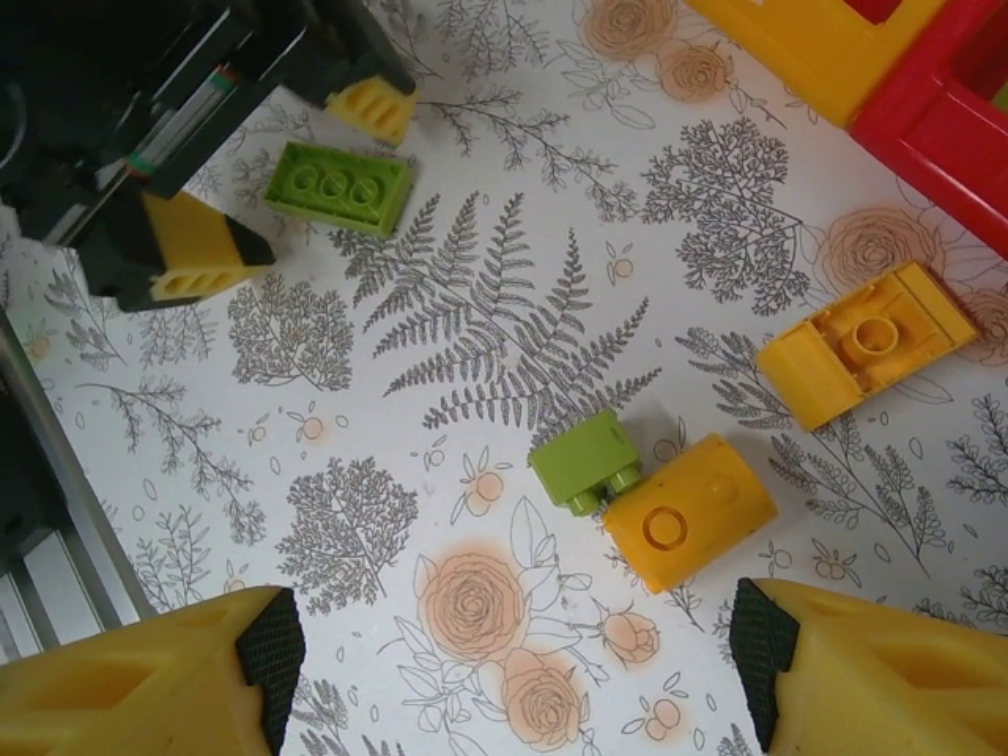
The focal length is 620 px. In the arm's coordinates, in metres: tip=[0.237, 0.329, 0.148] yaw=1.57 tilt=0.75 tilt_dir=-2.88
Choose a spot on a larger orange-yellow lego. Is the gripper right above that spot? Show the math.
Larger orange-yellow lego: at (898, 323)
Going straight down, the gripper lands at: (600, 578)
Offset right in the picture ~ 0.102 m
Offset up in the picture ~ 0.078 m
Picture right, in the arm's axes = (cos(yaw), sin(yaw)) = (cos(1.57), sin(1.57)) = (0.001, 1.000)
Picture up, in the arm's axes = (-sin(yaw), cos(yaw)) = (-1.000, 0.001)
Move = offset right * picture right + offset up * picture up = 0.102 * (0.001, 1.000) + 0.078 * (-1.000, 0.001) = (-0.078, 0.102) m
Goal = tip + move = (0.237, 0.329) + (-0.078, 0.102) = (0.159, 0.431) m
Length of the move = sqrt((-0.078)**2 + 0.102**2) = 0.128 m
Lined up (within 0.02 m)? 0.128 >= 0.02, so no
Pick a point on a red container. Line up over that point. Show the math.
Red container: at (933, 125)
Going straight down, the gripper lands at: (600, 578)
Offset right in the picture ~ 0.114 m
Offset up in the picture ~ 0.132 m
Picture right, in the arm's axes = (cos(yaw), sin(yaw)) = (cos(1.57), sin(1.57)) = (0.001, 1.000)
Picture up, in the arm's axes = (-sin(yaw), cos(yaw)) = (-1.000, 0.001)
Move = offset right * picture right + offset up * picture up = 0.114 * (0.001, 1.000) + 0.132 * (-1.000, 0.001) = (-0.132, 0.114) m
Goal = tip + move = (0.237, 0.329) + (-0.132, 0.114) = (0.105, 0.443) m
Length of the move = sqrt((-0.132)**2 + 0.114**2) = 0.174 m
Lined up before moving (within 0.02 m)? 0.174 >= 0.02, so no
